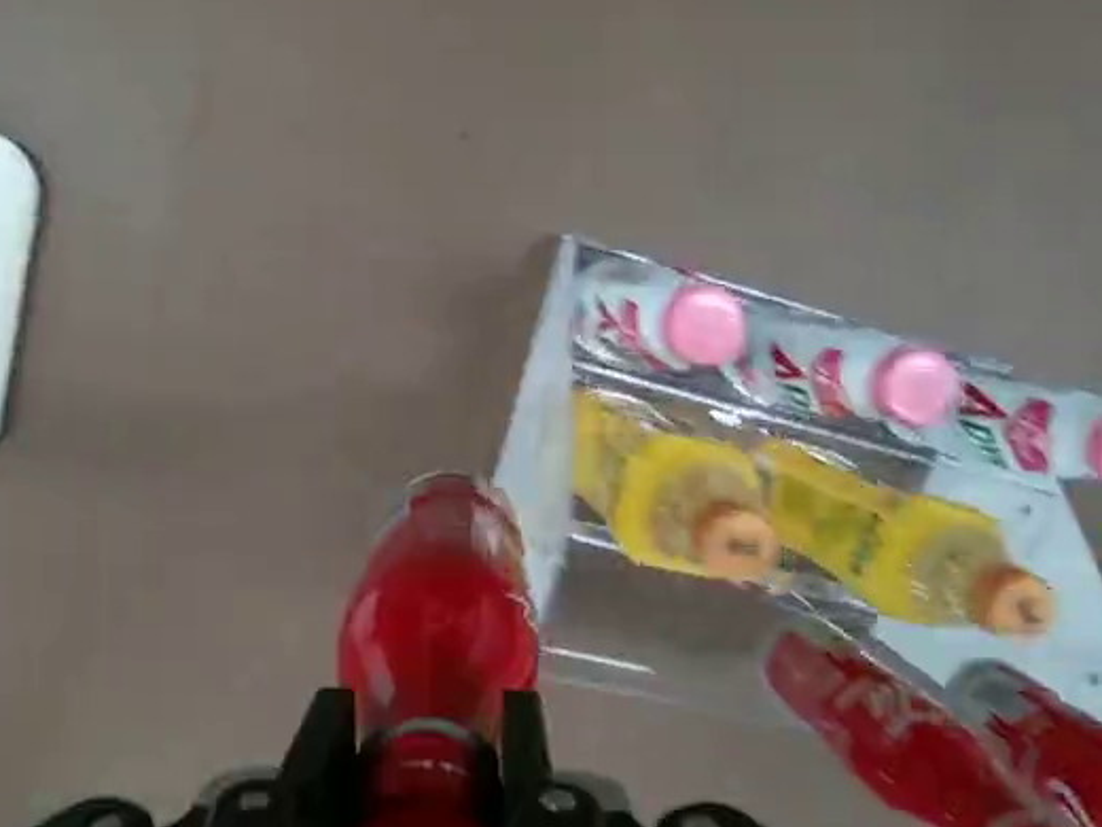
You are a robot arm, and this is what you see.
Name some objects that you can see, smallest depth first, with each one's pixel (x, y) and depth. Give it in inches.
- yellow bottle: [668, 501], 13.5 in
- yellow bottle: [931, 560], 14.5 in
- clear bottle with pink cap: [660, 317], 16.6 in
- clear bottle with pink cap: [823, 370], 18.9 in

